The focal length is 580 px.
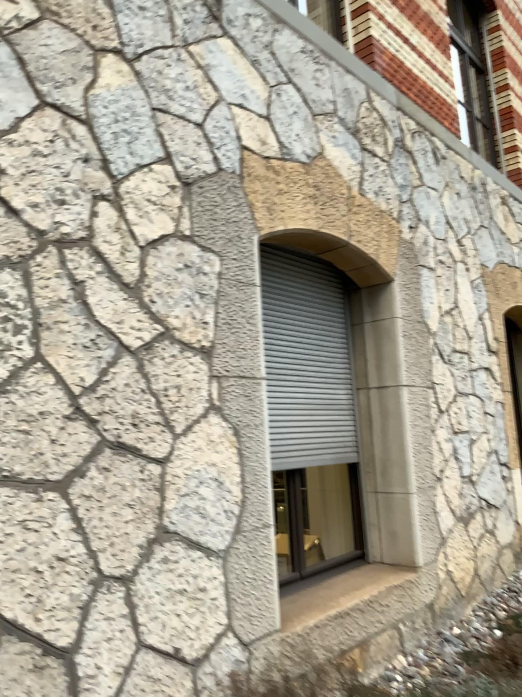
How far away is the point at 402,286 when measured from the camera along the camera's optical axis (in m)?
3.92

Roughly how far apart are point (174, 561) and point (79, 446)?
594 millimetres

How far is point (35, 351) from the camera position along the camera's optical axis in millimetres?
1895

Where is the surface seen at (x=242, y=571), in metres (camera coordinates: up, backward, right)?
(-0.97, -2.45, -0.08)

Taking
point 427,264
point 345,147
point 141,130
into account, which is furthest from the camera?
point 427,264

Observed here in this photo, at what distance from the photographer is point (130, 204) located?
2.28 m

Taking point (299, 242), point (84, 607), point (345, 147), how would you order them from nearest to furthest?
point (84, 607), point (299, 242), point (345, 147)

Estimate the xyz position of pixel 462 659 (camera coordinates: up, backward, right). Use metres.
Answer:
(-1.11, -2.03, 0.71)

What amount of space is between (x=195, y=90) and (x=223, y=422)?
1.53 m

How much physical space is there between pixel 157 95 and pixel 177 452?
1510 millimetres

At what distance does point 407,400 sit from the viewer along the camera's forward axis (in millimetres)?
3789

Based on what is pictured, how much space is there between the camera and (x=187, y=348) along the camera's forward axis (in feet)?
7.87

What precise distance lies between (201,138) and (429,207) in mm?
2415

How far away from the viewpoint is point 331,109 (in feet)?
11.7

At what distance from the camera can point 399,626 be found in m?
3.19

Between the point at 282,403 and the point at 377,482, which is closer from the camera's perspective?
the point at 282,403

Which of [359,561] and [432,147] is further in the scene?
[432,147]

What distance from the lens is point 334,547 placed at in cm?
364

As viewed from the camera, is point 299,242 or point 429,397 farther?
point 429,397

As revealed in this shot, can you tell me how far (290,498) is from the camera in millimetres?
3338

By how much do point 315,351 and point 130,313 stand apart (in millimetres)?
1697

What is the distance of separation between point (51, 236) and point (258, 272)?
1.54m

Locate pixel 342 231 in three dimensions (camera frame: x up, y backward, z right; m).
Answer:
(0.65, -3.42, 0.49)
